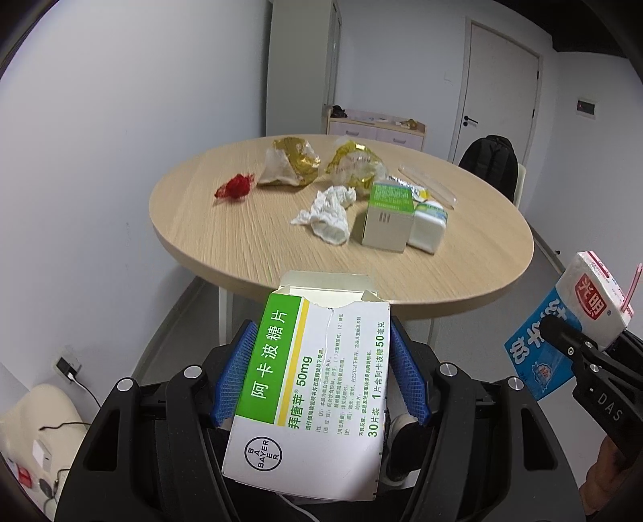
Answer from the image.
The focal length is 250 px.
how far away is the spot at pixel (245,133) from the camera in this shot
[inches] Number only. 52.2
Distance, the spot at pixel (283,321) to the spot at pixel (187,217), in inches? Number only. 10.1
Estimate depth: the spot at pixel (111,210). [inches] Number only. 21.7
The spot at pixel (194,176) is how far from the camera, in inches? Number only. 16.7
